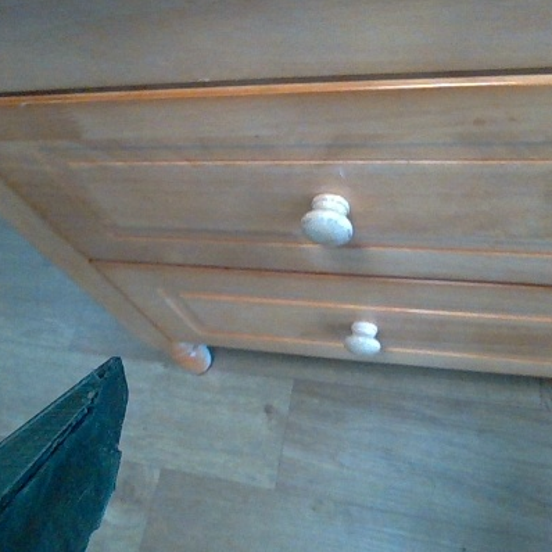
Distance from the jaw tips to the drawer knob at [328, 226] along the approach axis? Give it in inches.

I'd say 6.3 inches.

